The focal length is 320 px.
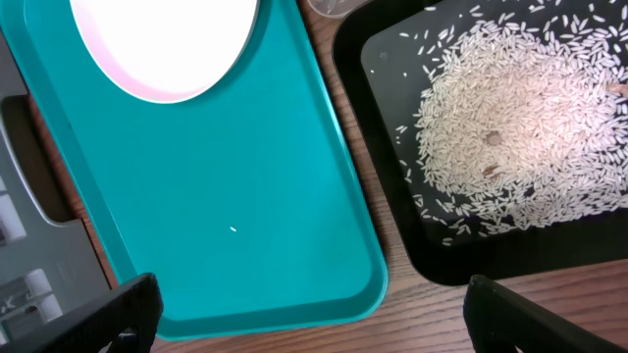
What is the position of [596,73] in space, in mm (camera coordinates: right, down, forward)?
(170, -61, 188)

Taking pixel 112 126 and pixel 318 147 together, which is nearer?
pixel 318 147

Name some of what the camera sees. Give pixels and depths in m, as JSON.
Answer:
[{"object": "black tray", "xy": [420, 243], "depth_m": 0.241}, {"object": "teal tray", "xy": [245, 196], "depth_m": 0.292}]

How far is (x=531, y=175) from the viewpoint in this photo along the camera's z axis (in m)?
0.211

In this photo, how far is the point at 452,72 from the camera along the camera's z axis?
21.3 centimetres

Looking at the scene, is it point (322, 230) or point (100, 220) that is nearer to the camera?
point (322, 230)

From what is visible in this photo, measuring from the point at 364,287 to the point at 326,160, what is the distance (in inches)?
4.55

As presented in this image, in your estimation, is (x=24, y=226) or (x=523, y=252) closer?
(x=523, y=252)

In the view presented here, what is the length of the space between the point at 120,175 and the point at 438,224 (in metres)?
0.319

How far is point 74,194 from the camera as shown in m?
0.376

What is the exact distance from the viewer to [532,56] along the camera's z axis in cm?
19.6

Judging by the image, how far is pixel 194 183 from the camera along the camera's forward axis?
308 millimetres

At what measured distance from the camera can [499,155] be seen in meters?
0.215

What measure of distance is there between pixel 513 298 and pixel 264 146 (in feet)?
0.733

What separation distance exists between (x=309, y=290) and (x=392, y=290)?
74 mm

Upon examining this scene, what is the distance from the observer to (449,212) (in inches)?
9.28

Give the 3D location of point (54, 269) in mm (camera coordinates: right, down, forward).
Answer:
(-285, 104, 349)

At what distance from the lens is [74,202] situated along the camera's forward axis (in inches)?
14.93
